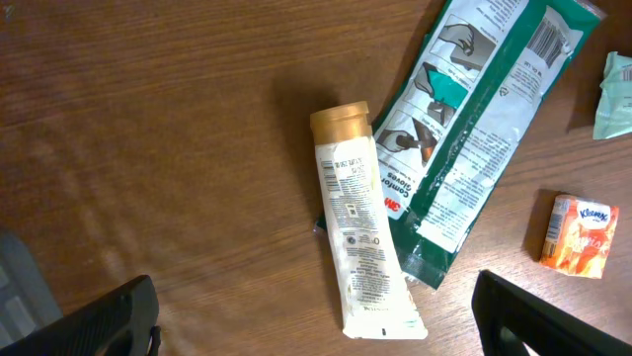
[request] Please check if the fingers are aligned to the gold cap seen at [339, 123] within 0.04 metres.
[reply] yes
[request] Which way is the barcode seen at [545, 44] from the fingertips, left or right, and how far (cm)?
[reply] right 21.2 centimetres
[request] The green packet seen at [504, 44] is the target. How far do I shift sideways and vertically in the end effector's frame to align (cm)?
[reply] right 17.0 centimetres, then up 5.4 centimetres
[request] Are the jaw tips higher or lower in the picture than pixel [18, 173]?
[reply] lower
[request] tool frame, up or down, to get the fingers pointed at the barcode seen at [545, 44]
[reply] up
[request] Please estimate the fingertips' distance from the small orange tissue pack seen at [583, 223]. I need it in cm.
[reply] 33.9 centimetres
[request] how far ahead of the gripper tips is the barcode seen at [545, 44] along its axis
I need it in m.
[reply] 0.249 metres
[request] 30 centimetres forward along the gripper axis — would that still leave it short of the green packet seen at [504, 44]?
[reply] no
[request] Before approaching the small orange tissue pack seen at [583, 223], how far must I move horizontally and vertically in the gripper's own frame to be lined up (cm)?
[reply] right 26.1 centimetres, then down 10.4 centimetres
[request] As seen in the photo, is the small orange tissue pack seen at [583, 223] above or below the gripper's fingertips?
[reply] above
